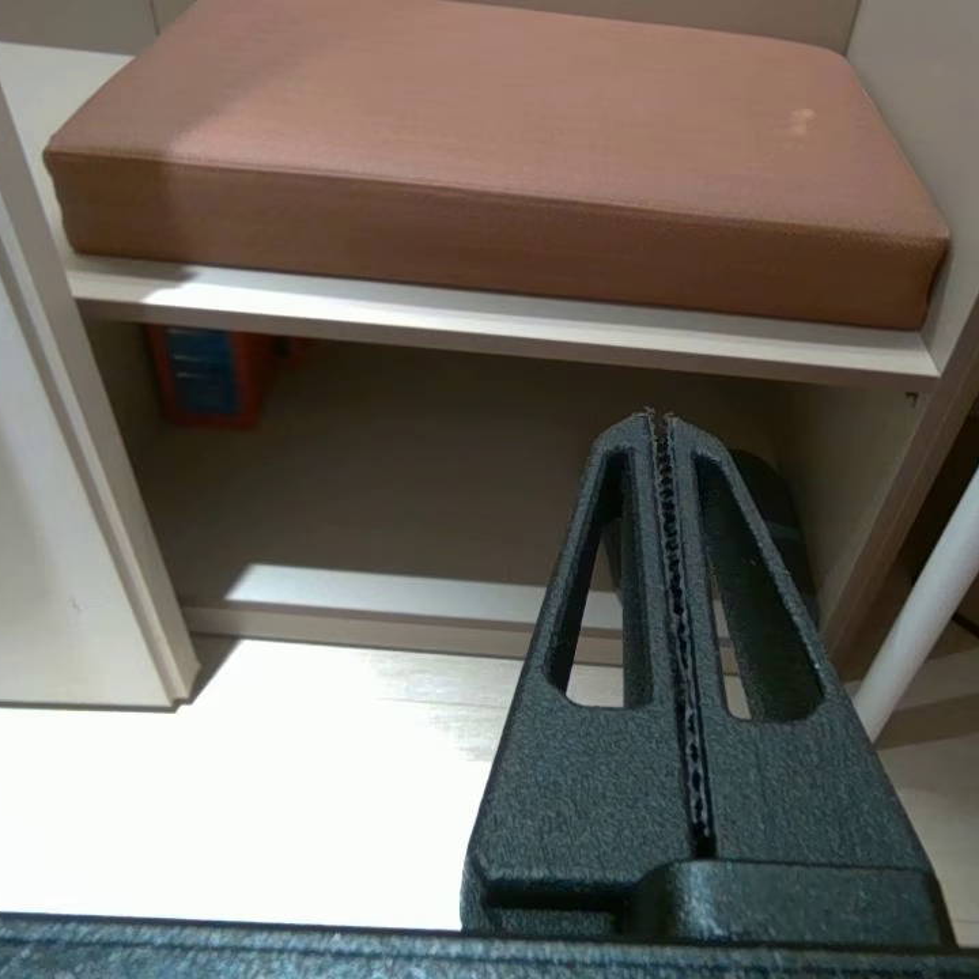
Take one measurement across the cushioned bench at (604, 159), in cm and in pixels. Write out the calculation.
Actual size ~ 65.4 cm
Endpoints: (78, 110), (924, 189)
Size in pixels = sqrt((924 - 78)**2 + (189 - 110)**2) = 850 px
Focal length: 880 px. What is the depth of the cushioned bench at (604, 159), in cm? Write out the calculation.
Depth = focal length * actual size / size in pixels = 880 * 65.4 / 850 = 67.7 cm
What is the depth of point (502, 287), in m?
0.686
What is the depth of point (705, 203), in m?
0.647
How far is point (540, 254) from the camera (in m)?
0.667
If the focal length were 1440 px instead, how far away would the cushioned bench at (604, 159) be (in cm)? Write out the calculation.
Depth = focal length * actual size / size in pixels = 1440 * 65.4 / 850 = 110.8 cm
